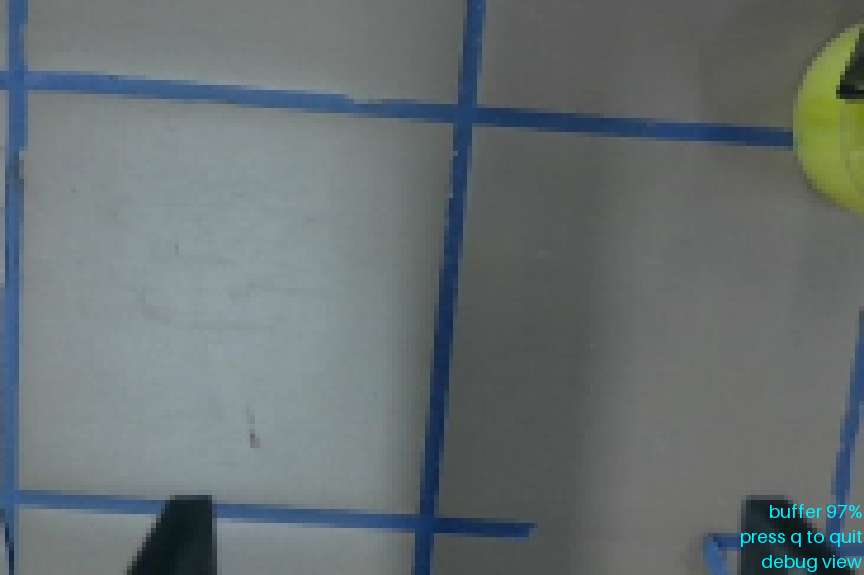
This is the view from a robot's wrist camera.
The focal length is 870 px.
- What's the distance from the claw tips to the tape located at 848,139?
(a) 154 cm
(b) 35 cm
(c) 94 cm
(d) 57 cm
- b
